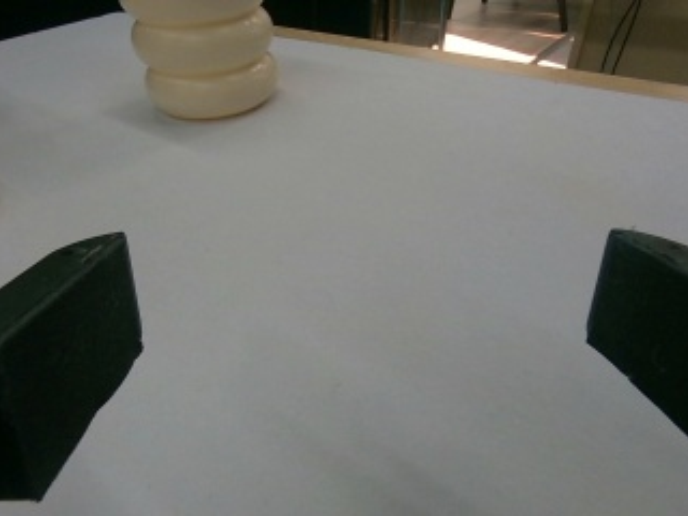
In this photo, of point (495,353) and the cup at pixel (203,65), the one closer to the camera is point (495,353).
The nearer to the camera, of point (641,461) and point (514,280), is point (641,461).
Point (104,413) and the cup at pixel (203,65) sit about 9.7 inches from each other.
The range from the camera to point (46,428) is 2.4 inches.
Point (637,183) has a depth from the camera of 10.1 inches.
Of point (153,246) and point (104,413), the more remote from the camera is point (153,246).
